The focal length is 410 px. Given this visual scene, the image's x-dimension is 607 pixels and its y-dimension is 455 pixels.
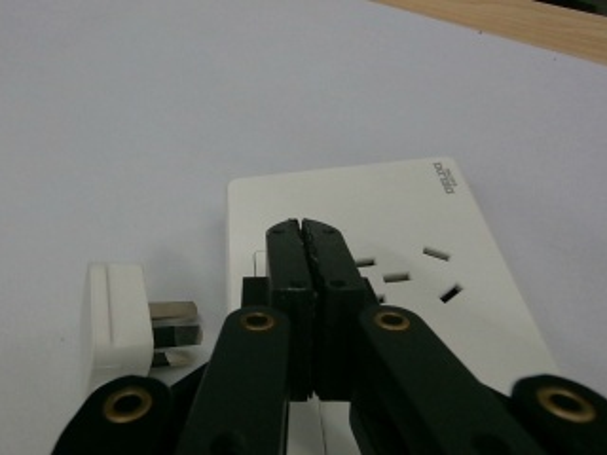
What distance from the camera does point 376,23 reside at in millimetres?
259

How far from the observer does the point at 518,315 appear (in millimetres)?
120

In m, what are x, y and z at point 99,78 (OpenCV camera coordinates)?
(-0.120, -0.088, 0.232)

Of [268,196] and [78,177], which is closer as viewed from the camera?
[268,196]

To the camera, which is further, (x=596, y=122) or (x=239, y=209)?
(x=596, y=122)

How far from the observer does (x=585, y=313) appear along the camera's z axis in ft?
0.482

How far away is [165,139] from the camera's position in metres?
0.200

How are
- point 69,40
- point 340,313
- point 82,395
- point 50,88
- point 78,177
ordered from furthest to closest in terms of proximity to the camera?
point 69,40, point 50,88, point 78,177, point 82,395, point 340,313

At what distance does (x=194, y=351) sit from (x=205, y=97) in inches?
5.56

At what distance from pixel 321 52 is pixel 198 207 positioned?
128 millimetres

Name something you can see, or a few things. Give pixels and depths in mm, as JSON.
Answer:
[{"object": "white plug", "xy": [120, 315], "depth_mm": 109}, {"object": "white power strip", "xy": [380, 249], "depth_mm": 133}]

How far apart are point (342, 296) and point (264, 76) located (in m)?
0.186

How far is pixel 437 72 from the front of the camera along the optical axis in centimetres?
22.8

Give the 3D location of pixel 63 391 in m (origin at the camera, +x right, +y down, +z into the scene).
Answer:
(-0.079, 0.054, 0.129)

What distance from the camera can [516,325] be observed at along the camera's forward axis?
0.388 ft

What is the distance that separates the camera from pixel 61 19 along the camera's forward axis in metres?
0.275

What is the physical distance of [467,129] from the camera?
201 mm

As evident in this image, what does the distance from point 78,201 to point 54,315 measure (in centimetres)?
5.5
